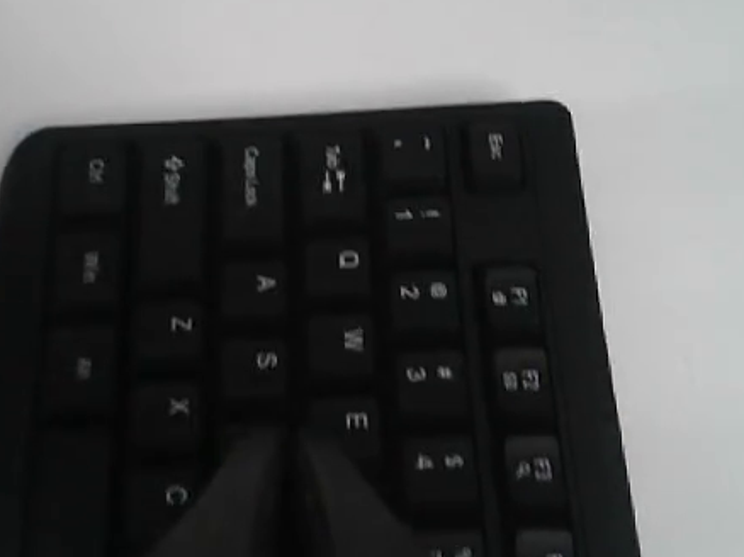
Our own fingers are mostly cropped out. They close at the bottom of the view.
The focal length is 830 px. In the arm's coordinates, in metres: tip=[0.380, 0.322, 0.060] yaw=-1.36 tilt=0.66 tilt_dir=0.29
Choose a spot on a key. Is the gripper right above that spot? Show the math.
Key: pixel (78, 376)
Spot straight below the gripper: (292, 537)
Gap right in the image: about -0.047 m
Gap up in the image: about 0.033 m
Image right, in the arm's axes = (cos(yaw), sin(yaw)) = (cos(-1.36), sin(-1.36)) = (0.209, -0.978)
Image up, in the arm's axes = (-sin(yaw), cos(yaw)) = (0.978, 0.209)
Move = gap right * image right + gap up * image up = -0.047 * (0.209, -0.978) + 0.033 * (0.978, 0.209) = (0.022, 0.053) m
New position = tip + move = (0.380, 0.322) + (0.022, 0.053) = (0.402, 0.375) m
Distance to move = sqrt(0.022^2 + 0.053^2) = 0.057 m
Lined up (within 0.02 m)? 0.057 >= 0.02, so no
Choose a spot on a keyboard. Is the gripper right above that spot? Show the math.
Keyboard: pixel (369, 279)
Spot straight below the gripper: (292, 537)
Gap right in the image: about 0.016 m
Gap up in the image: about 0.055 m
Image right, in the arm's axes = (cos(yaw), sin(yaw)) = (cos(-1.36), sin(-1.36)) = (0.209, -0.978)
Image up, in the arm's axes = (-sin(yaw), cos(yaw)) = (0.978, 0.209)
Move = gap right * image right + gap up * image up = 0.016 * (0.209, -0.978) + 0.055 * (0.978, 0.209) = (0.057, -0.004) m
New position = tip + move = (0.380, 0.322) + (0.057, -0.004) = (0.437, 0.318) m
Distance to move = sqrt(0.057^2 + (-0.004)^2) = 0.057 m
Lined up (within 0.02 m)? 0.057 >= 0.02, so no
